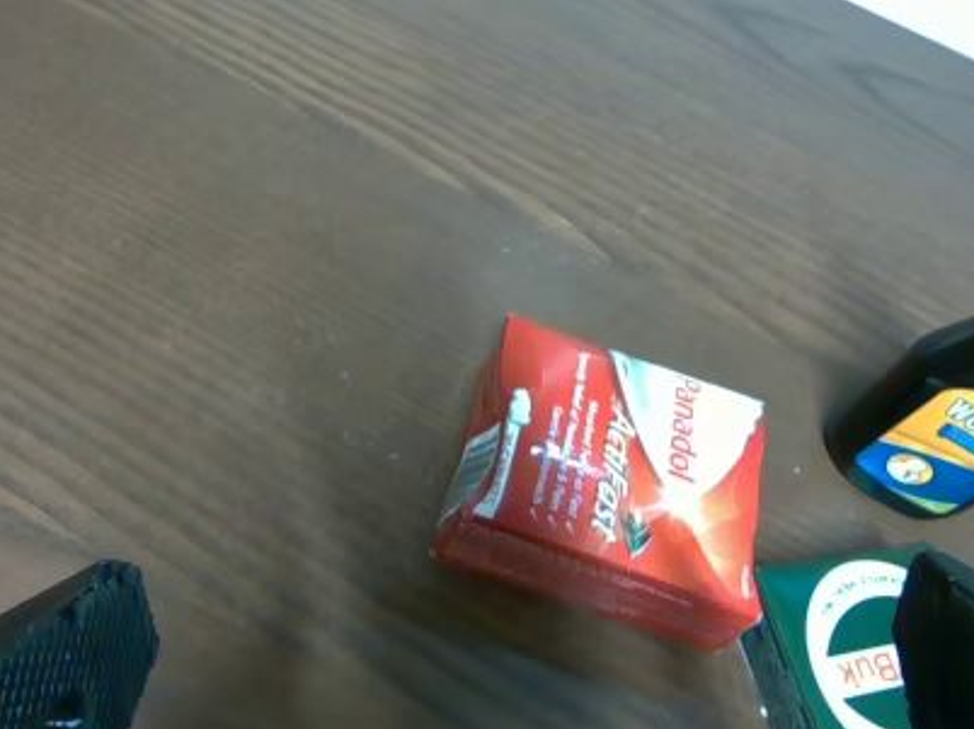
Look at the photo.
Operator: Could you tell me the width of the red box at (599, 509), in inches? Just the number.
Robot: 3.3
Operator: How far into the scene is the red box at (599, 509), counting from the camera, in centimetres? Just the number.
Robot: 20.5
